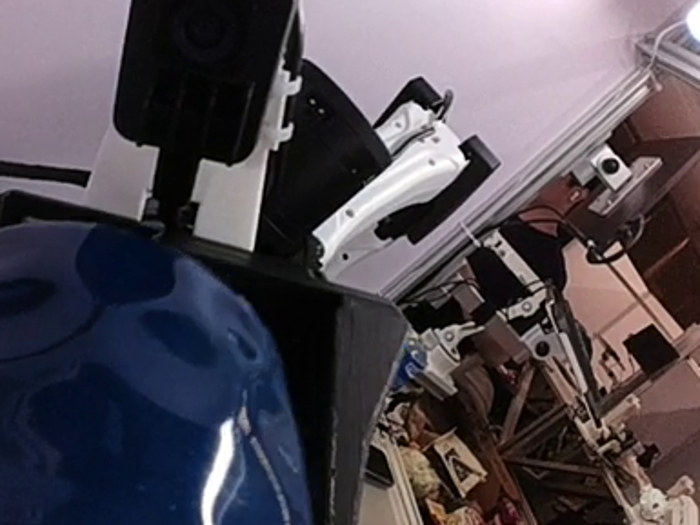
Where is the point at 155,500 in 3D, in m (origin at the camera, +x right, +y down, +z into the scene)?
(-0.021, 0.026, 0.065)

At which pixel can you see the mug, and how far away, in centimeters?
[31, 491], 6.0 centimeters

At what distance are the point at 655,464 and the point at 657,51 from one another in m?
3.42

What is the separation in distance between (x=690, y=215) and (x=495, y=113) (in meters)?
4.29

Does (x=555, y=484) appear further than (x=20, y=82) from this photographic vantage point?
Yes

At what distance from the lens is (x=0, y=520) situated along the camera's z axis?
56 mm

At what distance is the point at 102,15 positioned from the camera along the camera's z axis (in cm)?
62.0

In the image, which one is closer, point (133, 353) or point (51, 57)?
point (133, 353)

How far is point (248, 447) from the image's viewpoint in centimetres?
8.1

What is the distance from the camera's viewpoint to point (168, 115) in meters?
0.14

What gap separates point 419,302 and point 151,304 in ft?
2.81

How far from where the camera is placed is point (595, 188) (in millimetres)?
874

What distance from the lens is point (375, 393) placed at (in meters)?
0.14

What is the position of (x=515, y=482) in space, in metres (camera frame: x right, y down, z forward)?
(1.011, 1.301, 3.623)

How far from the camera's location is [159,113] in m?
0.14

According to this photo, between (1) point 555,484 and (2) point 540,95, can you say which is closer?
(2) point 540,95

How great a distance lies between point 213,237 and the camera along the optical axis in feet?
0.55
